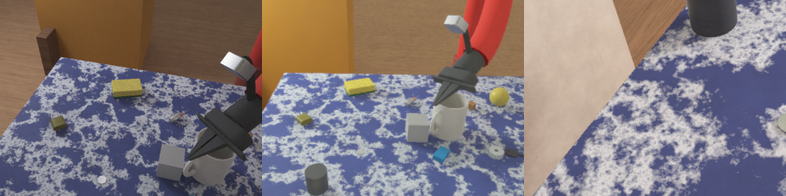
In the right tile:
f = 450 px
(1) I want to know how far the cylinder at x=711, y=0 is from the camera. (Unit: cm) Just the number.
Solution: 37.9
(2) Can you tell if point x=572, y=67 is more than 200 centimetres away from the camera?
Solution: No
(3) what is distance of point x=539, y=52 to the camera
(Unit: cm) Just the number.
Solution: 71.6
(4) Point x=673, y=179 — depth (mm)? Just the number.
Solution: 320
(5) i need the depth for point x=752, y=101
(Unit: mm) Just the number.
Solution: 352
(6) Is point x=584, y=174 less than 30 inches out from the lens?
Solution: Yes
